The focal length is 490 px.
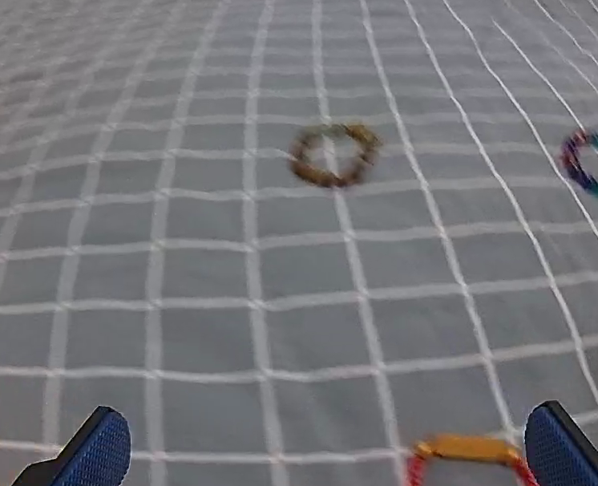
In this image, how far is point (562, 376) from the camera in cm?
19.7

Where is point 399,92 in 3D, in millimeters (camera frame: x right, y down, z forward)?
(74, -114, 354)

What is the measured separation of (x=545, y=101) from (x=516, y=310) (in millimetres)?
219

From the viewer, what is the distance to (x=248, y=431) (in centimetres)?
18.8

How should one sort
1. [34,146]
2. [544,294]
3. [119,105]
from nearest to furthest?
[544,294] → [34,146] → [119,105]

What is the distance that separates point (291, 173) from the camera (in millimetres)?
288

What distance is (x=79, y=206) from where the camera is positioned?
27.3 centimetres

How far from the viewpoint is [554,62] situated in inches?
16.19

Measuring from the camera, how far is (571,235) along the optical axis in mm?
252

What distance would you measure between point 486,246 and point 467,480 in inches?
4.85

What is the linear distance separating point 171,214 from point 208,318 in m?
0.07

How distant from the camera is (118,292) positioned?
0.23 meters

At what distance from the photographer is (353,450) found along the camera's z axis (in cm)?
18.3

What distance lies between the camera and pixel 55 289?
0.23 metres

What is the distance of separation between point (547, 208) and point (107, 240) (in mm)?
251

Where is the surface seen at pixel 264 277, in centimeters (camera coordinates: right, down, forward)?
(-1.6, 1.7, 23.7)

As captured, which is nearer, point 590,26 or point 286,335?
point 286,335

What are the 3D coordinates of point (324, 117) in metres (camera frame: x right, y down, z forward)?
(0.017, -0.086, 0.329)

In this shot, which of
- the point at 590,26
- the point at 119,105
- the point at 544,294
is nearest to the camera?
the point at 544,294

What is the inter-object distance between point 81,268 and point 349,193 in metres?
0.15

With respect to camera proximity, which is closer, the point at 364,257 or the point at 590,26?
the point at 364,257

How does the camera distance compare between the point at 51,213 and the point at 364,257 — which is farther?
the point at 51,213

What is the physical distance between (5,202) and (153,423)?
188mm
